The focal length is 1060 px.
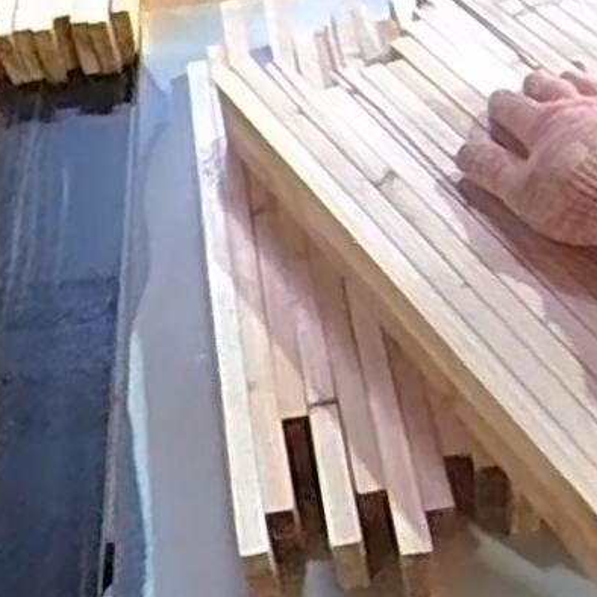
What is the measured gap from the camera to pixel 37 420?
2.580ft

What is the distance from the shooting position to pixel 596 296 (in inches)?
25.12

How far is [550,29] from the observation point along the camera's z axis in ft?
2.702

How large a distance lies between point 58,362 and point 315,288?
21.6 centimetres

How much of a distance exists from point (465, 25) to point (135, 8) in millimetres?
401

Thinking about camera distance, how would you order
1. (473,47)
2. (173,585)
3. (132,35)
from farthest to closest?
(132,35)
(473,47)
(173,585)

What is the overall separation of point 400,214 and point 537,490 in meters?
0.209

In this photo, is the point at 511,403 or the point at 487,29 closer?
the point at 511,403

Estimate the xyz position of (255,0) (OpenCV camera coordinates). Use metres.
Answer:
(-0.041, -0.286, 1.045)

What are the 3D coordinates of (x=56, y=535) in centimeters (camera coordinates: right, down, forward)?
(-16.5, 16.2, 71.8)

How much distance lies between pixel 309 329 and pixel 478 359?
144 mm

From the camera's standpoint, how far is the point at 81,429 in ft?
2.540

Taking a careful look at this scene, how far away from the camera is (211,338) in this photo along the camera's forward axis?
76.0 centimetres

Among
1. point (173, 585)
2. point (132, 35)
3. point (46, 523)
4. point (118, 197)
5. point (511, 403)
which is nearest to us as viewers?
point (511, 403)

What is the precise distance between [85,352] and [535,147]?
0.374 metres

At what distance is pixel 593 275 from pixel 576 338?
5.0cm

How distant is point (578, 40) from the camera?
2.657 feet

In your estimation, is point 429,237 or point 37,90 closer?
point 429,237

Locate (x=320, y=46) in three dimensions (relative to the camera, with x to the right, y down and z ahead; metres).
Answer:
(0.020, -0.222, 0.955)

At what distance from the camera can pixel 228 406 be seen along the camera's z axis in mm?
685

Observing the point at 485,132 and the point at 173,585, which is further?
the point at 485,132

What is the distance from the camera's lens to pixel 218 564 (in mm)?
660

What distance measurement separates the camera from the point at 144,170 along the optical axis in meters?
0.945
